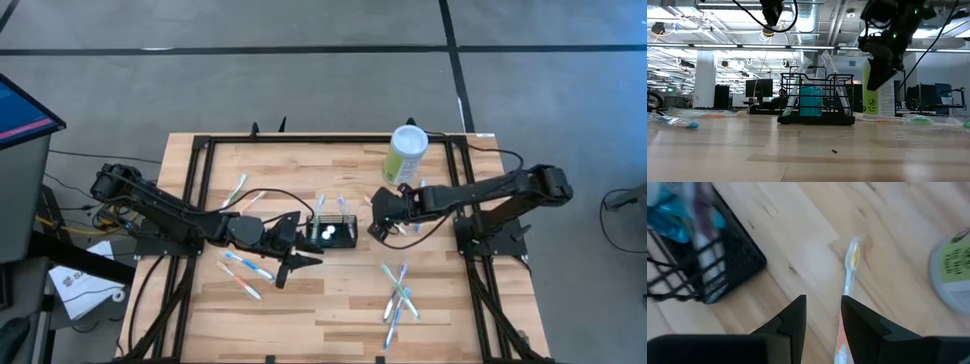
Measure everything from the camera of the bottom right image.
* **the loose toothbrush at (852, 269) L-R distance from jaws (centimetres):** 4 to the right
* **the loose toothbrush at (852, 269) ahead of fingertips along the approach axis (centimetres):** 9
